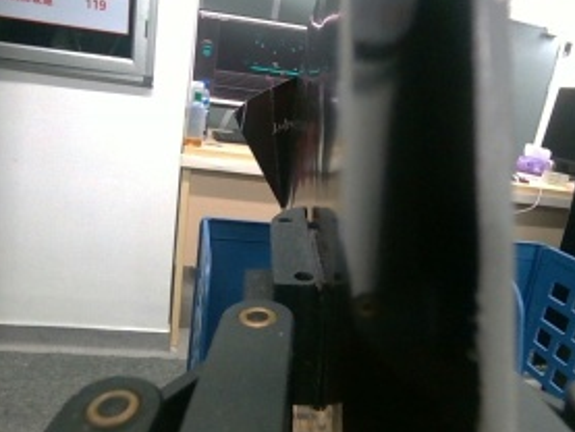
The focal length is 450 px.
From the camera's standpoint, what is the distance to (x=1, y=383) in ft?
4.30

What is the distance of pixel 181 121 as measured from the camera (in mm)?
1395

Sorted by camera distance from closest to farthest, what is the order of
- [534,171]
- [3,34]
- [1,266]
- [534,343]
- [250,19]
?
[534,343] → [3,34] → [1,266] → [250,19] → [534,171]

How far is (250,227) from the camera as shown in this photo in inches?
11.24

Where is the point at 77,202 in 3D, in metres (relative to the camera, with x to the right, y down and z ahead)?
(-0.662, -0.043, 1.398)

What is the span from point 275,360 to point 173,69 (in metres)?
1.41

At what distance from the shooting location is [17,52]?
1.25 meters

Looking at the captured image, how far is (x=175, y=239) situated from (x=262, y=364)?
1.49 metres

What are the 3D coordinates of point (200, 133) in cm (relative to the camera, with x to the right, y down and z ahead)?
(-29.2, -27.4, 149.8)

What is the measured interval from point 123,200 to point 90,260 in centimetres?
23.5

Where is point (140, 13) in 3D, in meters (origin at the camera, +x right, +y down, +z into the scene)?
(-0.423, -0.581, 1.279)

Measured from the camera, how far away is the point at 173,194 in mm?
1454

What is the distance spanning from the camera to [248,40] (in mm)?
1774

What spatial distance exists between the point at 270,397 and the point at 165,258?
4.970ft

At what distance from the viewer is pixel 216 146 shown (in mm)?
1560

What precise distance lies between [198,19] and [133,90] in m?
0.56

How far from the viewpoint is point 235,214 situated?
1523 mm

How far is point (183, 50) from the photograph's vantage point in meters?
1.34

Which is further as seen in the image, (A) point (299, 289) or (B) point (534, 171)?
(B) point (534, 171)

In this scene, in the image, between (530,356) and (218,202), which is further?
(218,202)

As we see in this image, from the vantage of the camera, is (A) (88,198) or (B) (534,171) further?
(B) (534,171)

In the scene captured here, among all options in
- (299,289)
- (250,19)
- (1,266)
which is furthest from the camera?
(250,19)

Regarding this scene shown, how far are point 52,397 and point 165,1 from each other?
47.36 inches
